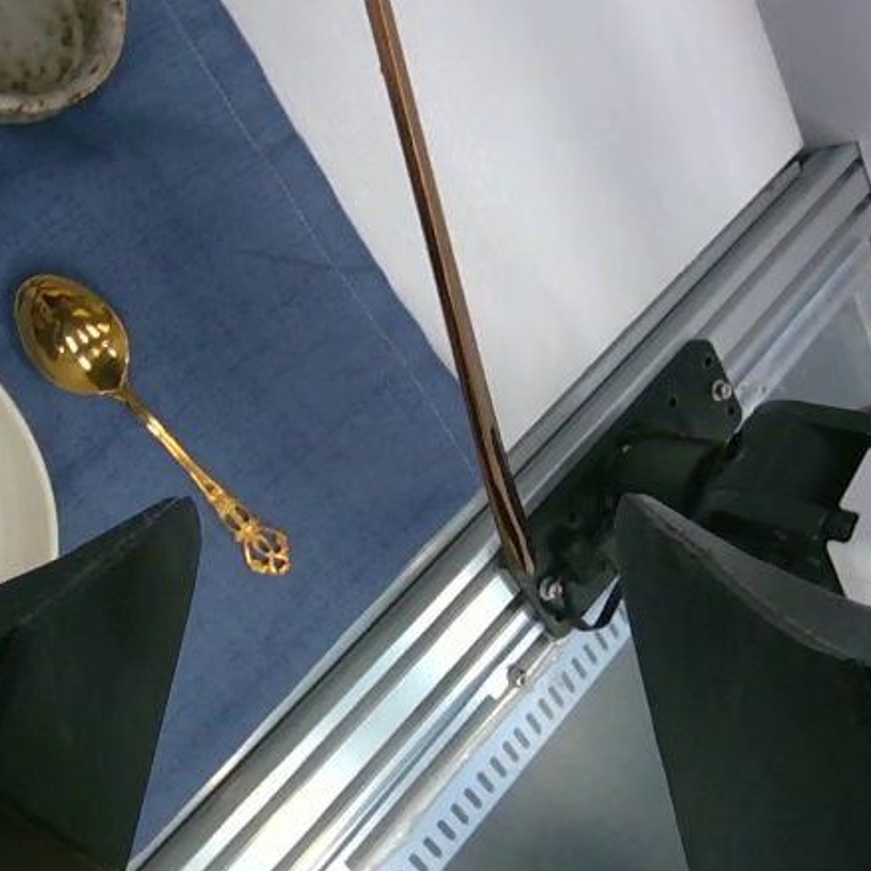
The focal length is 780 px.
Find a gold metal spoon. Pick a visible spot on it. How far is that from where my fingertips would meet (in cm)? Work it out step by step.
Where the fingertips would meet: at (403, 518), depth ~ 14.9 cm
Gold metal spoon: at (72, 331), depth ~ 28.4 cm
Forward = object depth - fingertip depth = 28.4 - 14.9 = 13.5 cm
Right of the fingertips ~ -12.0 cm
Down from the fingertips ~ -5.1 cm
Straight-line distance = sqrt(forward**2 + right**2 + down**2) = sqrt(13.5**2 + (-12.0)**2 + (-5.1)**2) = 18.8 cm
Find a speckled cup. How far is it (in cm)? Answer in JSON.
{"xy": [10, 26], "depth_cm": 27.1}
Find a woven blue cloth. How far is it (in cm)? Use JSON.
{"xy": [178, 196], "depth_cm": 30.7}
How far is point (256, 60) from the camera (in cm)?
31.9
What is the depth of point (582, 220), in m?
0.43
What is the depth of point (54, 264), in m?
0.29
